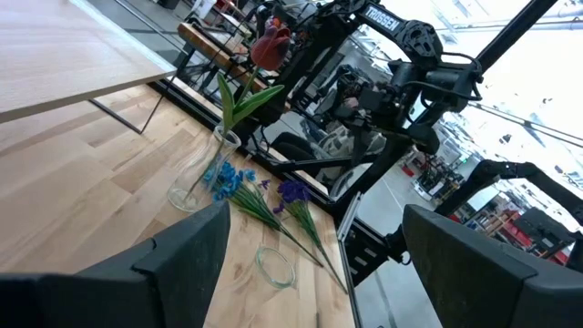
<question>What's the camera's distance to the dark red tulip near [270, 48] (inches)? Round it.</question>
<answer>12 in</answer>
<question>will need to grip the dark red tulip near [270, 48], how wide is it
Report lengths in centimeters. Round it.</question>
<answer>3 cm</answer>
